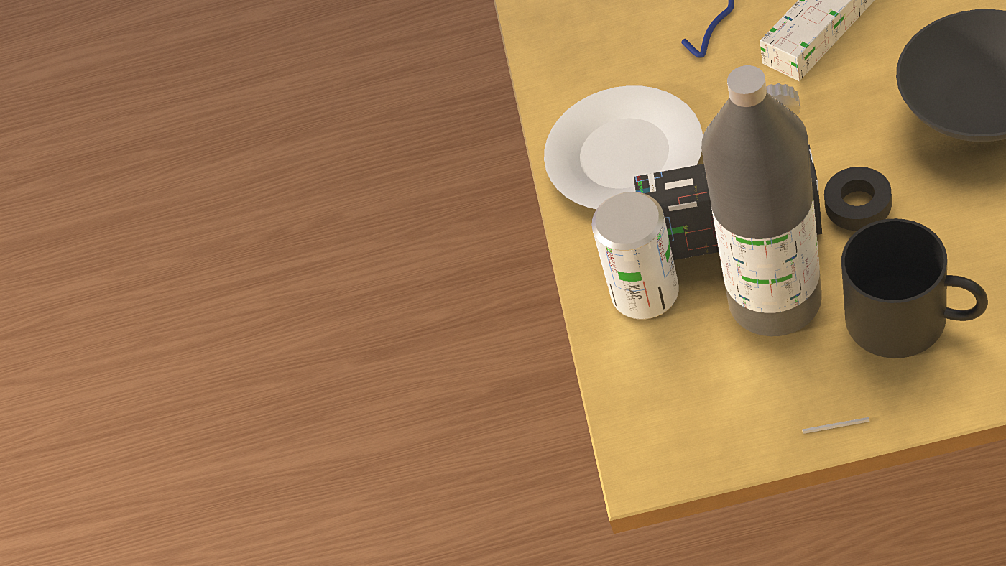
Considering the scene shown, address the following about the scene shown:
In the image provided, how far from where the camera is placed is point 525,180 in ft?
9.20

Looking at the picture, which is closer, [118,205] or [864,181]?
[864,181]

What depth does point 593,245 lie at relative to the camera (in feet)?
5.36

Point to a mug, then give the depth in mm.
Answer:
(897,275), 1535 mm

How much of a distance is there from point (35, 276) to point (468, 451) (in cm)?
90.8

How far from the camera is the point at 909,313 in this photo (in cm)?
143.3

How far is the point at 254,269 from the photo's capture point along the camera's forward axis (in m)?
2.82

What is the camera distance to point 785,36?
169.0 centimetres

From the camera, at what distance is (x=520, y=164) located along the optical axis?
9.275 ft

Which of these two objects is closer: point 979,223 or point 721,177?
point 721,177

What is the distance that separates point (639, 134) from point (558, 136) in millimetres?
83

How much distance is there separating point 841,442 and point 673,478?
0.498 ft

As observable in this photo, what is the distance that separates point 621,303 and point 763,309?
0.14 metres

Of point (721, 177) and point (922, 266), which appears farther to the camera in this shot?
point (922, 266)

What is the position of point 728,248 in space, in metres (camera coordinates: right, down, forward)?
(0.199, -0.030, 1.444)

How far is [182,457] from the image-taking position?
2.63 meters

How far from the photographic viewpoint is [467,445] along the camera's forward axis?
252.9 cm

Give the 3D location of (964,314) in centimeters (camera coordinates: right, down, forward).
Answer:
(41.3, 2.8, 147.0)
